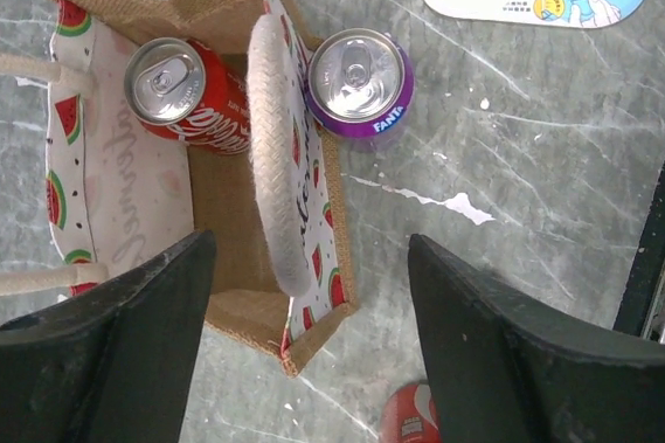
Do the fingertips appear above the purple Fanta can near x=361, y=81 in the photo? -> no
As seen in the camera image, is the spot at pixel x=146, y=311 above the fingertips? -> no
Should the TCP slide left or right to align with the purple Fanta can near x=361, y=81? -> right
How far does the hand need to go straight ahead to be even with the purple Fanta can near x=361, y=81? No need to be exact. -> 13 cm
